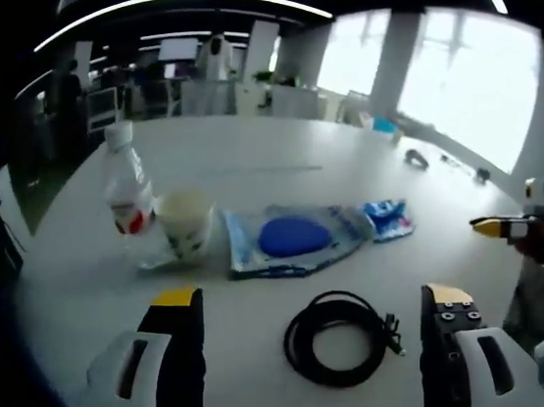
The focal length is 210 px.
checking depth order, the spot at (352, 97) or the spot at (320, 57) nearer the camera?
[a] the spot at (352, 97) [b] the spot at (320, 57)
a
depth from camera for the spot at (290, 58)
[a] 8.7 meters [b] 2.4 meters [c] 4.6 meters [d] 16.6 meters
c
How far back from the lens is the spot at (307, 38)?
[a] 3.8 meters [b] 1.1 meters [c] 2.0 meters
a
